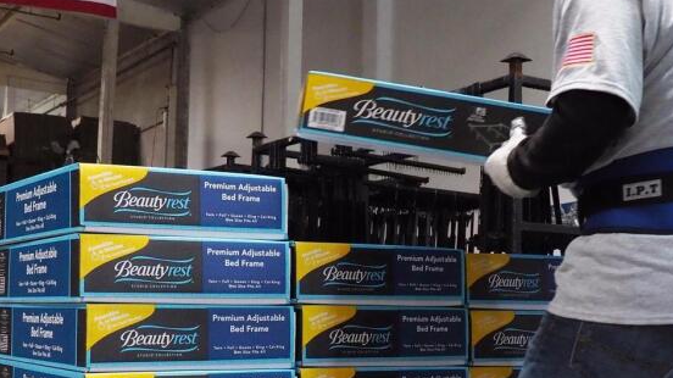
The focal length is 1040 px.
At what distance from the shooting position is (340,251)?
7.82ft

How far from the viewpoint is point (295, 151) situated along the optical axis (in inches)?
130

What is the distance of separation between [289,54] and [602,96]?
8.81 meters

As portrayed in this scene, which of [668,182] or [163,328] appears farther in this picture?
[163,328]

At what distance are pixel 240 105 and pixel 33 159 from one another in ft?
10.6

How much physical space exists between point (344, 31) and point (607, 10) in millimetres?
9890

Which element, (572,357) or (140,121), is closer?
(572,357)

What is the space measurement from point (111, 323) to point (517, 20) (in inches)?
279

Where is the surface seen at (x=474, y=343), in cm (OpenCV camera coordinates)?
(34, 37, 254)

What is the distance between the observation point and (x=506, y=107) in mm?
2157

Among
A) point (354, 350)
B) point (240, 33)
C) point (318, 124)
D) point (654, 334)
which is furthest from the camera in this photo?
point (240, 33)

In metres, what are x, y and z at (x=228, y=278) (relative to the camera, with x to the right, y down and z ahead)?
(-0.24, 0.20, 2.26)

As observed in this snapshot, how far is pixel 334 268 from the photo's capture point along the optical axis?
238 cm

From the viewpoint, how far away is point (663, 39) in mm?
1643

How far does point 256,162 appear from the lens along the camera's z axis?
341 centimetres

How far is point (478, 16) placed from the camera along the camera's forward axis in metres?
9.25

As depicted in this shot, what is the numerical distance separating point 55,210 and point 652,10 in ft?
4.33

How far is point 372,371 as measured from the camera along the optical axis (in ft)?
7.83

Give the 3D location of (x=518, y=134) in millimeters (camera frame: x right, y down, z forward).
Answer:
(331, -99, 1884)

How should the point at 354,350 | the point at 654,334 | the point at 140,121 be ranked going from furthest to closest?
the point at 140,121
the point at 354,350
the point at 654,334

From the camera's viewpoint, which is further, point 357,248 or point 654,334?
point 357,248

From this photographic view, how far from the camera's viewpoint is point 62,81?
57.9 ft

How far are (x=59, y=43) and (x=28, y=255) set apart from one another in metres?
14.4
